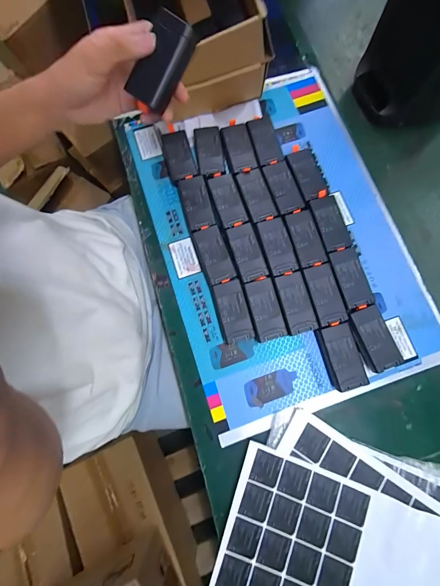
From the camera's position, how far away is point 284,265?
398mm

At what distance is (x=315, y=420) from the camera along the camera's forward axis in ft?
1.322

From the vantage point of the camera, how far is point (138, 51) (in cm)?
23.8

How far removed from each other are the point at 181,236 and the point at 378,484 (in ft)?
1.459

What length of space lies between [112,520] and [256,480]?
673 millimetres

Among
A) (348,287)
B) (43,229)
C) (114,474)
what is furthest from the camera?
(114,474)

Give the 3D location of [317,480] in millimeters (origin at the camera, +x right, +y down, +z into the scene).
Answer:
(133, 246, 396)

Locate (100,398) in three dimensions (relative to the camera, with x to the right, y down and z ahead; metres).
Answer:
(-0.171, 0.144, 0.422)

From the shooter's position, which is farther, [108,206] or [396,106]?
[108,206]

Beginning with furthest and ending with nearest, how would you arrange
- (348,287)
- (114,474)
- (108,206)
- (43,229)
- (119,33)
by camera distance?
(114,474)
(108,206)
(348,287)
(43,229)
(119,33)

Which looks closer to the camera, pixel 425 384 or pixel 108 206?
pixel 425 384

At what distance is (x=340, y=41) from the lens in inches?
18.50

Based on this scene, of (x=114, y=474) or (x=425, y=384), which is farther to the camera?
(x=114, y=474)

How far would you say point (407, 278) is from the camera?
16.16 inches

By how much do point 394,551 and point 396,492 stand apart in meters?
0.070

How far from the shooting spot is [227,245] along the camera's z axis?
409mm

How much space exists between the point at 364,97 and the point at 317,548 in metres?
0.699

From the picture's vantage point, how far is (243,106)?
17.16 inches

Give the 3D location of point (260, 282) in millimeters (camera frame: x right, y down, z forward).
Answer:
(61, -21, 398)

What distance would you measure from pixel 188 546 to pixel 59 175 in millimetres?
1257

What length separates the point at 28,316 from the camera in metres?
0.270

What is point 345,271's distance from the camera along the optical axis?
39.3cm

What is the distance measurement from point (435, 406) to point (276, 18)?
71.4 centimetres
